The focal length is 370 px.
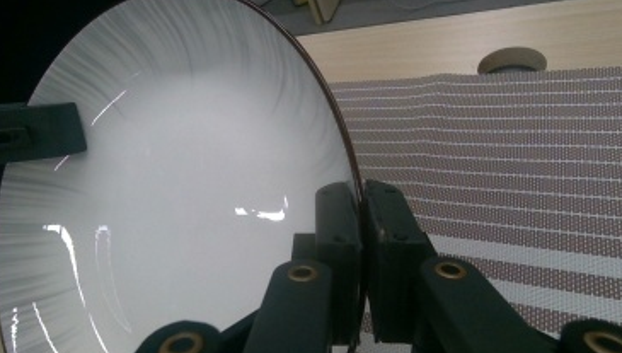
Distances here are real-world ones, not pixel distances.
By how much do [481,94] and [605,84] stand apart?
3.25 inches

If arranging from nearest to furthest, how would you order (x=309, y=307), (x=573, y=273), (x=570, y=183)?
(x=309, y=307)
(x=573, y=273)
(x=570, y=183)

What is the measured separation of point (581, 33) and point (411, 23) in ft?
0.505

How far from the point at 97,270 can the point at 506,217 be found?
0.232 meters

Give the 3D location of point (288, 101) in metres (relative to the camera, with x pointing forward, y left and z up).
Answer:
(0.141, 0.008, 0.028)

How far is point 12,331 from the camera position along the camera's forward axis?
0.172m

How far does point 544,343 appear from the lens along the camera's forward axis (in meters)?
0.050

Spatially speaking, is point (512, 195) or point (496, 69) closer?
point (512, 195)

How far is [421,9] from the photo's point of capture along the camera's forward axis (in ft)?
5.337

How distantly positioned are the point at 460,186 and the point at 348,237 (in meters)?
0.196

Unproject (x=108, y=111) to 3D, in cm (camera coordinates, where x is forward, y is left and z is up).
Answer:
(18.2, 9.8, 3.1)

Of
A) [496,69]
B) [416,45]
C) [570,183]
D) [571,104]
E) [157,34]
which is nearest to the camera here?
[157,34]

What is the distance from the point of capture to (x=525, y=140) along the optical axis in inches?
9.99

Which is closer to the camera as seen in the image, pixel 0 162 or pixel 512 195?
pixel 0 162

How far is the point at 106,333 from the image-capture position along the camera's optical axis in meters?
0.177

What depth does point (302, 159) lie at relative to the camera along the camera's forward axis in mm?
143

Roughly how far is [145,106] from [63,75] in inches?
1.47

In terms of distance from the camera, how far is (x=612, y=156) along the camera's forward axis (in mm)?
225

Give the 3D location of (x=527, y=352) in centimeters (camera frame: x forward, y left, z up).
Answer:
(4.8, -2.9, -2.4)

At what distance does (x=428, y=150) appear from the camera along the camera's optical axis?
27.8cm

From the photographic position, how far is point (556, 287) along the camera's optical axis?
0.628ft

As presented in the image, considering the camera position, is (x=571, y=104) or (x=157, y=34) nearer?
(x=157, y=34)

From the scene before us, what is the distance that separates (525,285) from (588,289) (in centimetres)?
2.9
